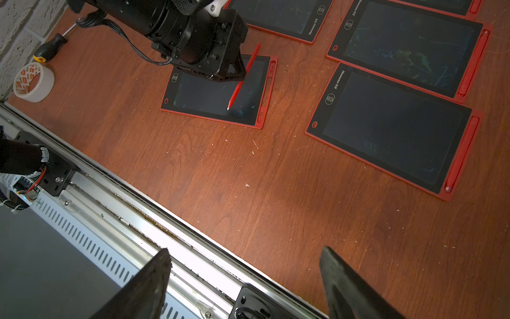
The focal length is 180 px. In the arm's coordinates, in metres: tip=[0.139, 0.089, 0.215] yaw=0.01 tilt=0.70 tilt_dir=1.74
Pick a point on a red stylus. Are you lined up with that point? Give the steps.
Red stylus: pixel (257, 48)
Spot straight below the gripper: (267, 220)
Gap right in the picture ≈ -0.012 m
Gap up in the picture ≈ 0.301 m
Picture right, in the arm's axes = (cos(yaw), sin(yaw)) = (cos(0.01), sin(0.01)) = (1.000, 0.010)
Picture up, in the arm's axes = (-sin(yaw), cos(yaw)) = (-0.010, 1.000)
Move = gap right · picture right + gap up · picture up = -0.012 · (1.000, 0.010) + 0.301 · (-0.010, 1.000) = (-0.015, 0.301) m
Target = tip + move = (0.139, 0.089) + (-0.015, 0.301) = (0.124, 0.390) m
Distance to move = √((-0.015)² + 0.301²) = 0.301 m
Lined up (within 0.02 m)? 0.301 ≥ 0.02, so no
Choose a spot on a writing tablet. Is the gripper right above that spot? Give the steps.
Writing tablet: pixel (195, 96)
Spot straight below the gripper: (267, 220)
Gap right in the picture ≈ -0.138 m
Gap up in the picture ≈ 0.216 m
Picture right, in the arm's axes = (cos(yaw), sin(yaw)) = (cos(0.01), sin(0.01)) = (1.000, 0.010)
Picture up, in the arm's axes = (-sin(yaw), cos(yaw)) = (-0.010, 1.000)
Move = gap right · picture right + gap up · picture up = -0.138 · (1.000, 0.010) + 0.216 · (-0.010, 1.000) = (-0.140, 0.215) m
Target = tip + move = (0.139, 0.089) + (-0.140, 0.215) = (-0.001, 0.304) m
Distance to move = √((-0.140)² + 0.215²) = 0.257 m
Lined up (within 0.02 m)? 0.257 ≥ 0.02, so no
